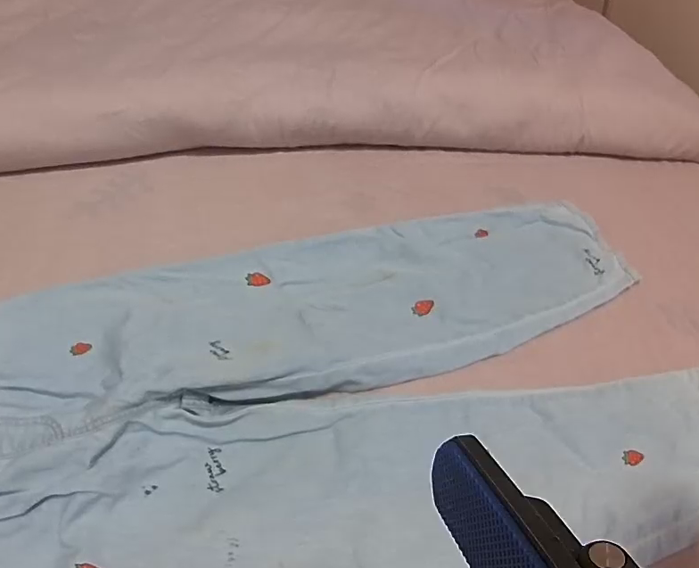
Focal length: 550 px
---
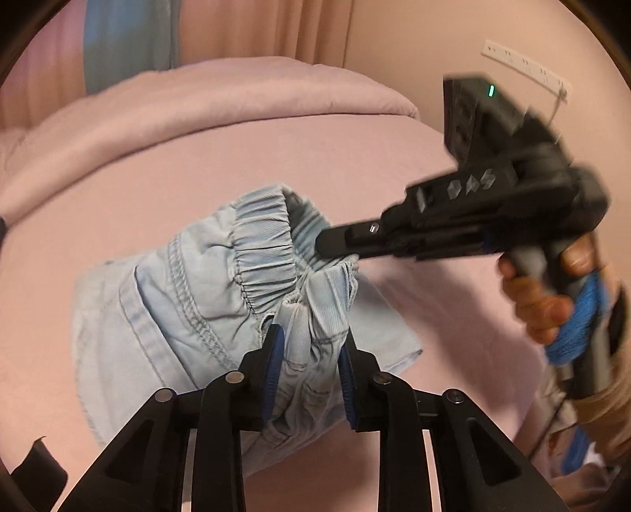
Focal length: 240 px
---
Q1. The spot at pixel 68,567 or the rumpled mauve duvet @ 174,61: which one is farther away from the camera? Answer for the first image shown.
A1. The rumpled mauve duvet @ 174,61.

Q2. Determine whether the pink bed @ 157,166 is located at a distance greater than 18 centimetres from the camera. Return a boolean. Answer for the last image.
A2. True

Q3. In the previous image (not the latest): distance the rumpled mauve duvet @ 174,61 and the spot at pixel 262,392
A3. Around 41.9 centimetres.

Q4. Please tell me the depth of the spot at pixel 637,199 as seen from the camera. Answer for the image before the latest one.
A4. Around 63.3 centimetres.

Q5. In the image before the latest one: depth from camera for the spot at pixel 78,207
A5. Around 50.0 centimetres.

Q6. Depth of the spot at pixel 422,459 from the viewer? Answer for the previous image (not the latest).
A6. Around 35.9 centimetres.

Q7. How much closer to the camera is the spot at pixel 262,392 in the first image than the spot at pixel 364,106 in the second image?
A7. 14.2 centimetres.

